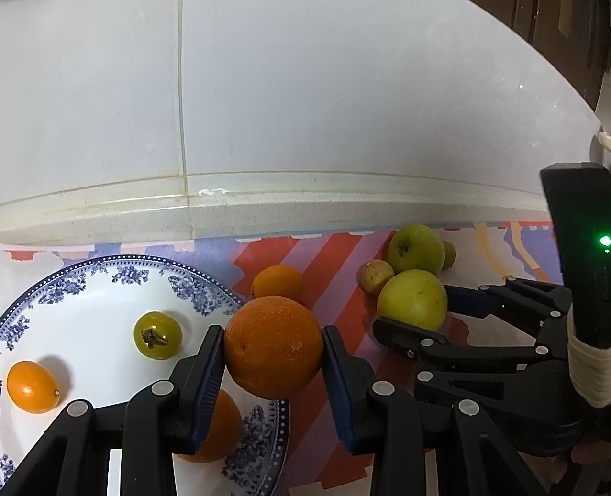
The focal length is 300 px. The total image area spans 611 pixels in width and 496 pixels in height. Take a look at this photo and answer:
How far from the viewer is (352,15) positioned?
0.15m

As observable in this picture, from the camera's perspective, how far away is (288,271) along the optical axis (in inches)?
7.71

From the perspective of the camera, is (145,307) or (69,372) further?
(145,307)

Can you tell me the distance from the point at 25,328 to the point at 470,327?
0.35 m

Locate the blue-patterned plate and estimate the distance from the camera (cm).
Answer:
(37, 297), 15.0 cm

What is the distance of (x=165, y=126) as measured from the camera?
174 mm

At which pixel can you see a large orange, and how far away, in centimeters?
(273, 347), 9.9 centimeters

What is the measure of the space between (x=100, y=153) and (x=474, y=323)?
331 mm

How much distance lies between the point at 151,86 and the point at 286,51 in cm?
9.1

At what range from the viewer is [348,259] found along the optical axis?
0.25 meters

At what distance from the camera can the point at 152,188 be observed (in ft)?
0.66

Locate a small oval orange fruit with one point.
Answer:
(33, 387)

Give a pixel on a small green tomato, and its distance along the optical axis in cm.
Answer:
(157, 336), 14.3 cm

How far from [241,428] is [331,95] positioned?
21.7 cm

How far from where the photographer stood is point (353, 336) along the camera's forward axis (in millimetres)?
196

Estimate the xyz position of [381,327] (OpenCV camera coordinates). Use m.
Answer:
(0.049, 0.049, 0.176)

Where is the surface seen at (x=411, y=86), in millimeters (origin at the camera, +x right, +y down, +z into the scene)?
(88, -130, 201)

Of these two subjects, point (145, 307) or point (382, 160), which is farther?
point (382, 160)

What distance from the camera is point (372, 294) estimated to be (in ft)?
0.73

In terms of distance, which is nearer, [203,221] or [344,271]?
[203,221]

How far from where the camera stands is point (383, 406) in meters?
0.07
